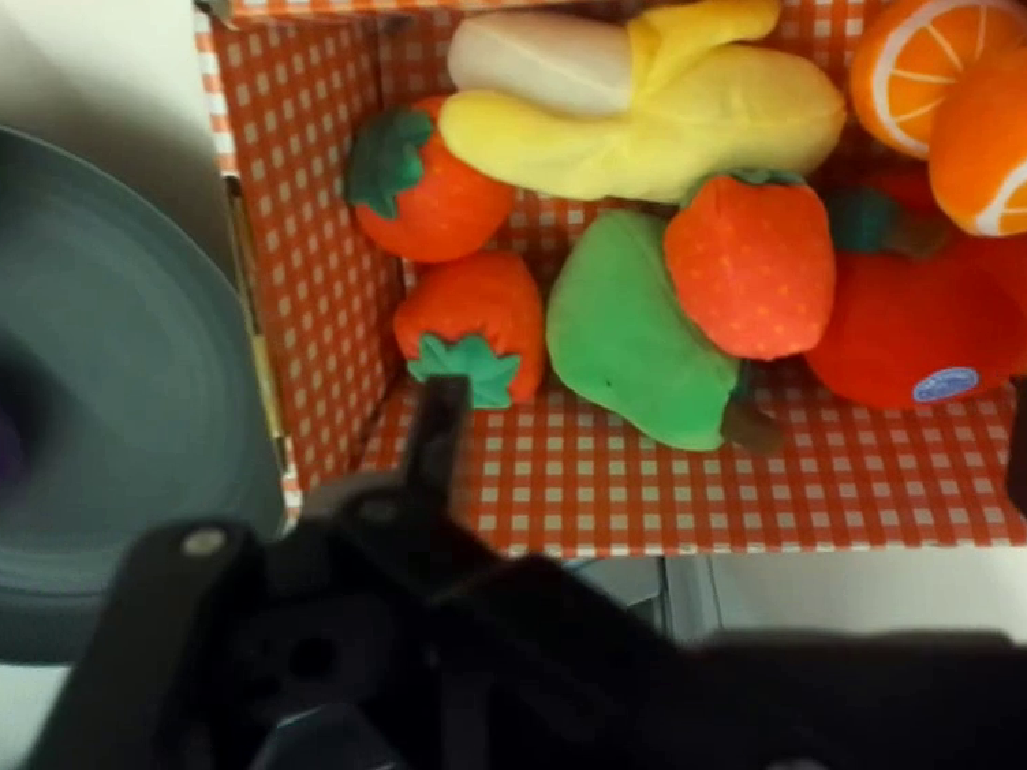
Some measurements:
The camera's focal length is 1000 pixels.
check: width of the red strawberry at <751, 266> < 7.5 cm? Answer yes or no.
yes
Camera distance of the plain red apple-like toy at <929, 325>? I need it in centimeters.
29.6 cm
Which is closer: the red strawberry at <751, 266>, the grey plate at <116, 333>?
the red strawberry
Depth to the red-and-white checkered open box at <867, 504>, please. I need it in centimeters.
31.8 cm
